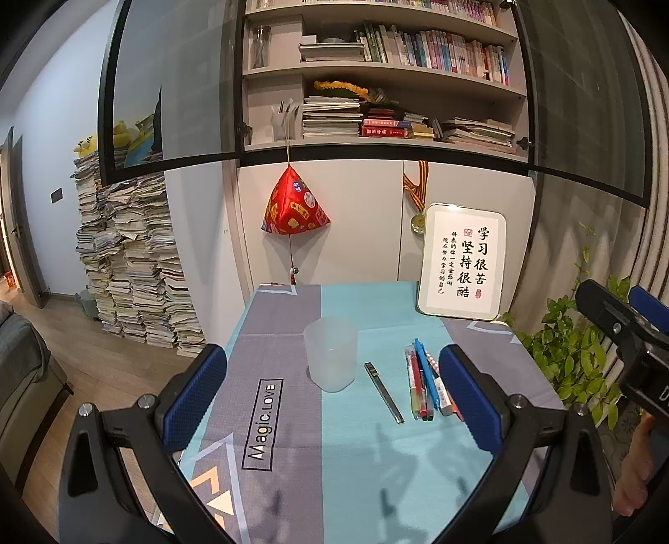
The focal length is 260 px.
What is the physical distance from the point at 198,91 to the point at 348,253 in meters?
0.720

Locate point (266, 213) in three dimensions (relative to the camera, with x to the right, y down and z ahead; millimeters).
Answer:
(-202, -174, 718)

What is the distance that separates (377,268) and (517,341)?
20.80 inches

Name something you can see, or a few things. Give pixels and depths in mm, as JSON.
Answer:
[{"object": "translucent cup", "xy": [330, 354], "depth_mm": 324}, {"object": "table", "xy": [293, 481], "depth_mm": 224}]

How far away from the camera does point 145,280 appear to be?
3.122 feet

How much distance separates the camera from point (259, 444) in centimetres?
27.1

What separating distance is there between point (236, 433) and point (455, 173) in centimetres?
85.8

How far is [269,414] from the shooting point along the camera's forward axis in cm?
31.7

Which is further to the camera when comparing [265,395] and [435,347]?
[435,347]

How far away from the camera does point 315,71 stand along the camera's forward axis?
0.643 meters

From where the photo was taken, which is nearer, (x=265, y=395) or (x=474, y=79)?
(x=265, y=395)

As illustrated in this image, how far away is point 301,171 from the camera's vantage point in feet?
2.375

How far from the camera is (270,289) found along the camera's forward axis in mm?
644

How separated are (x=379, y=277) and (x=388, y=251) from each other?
100 millimetres

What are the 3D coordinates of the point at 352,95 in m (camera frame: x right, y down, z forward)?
(0.055, -0.597, 0.713)

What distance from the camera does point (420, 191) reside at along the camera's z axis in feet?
2.404

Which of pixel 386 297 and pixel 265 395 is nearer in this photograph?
pixel 265 395

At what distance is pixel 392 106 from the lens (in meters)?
0.777
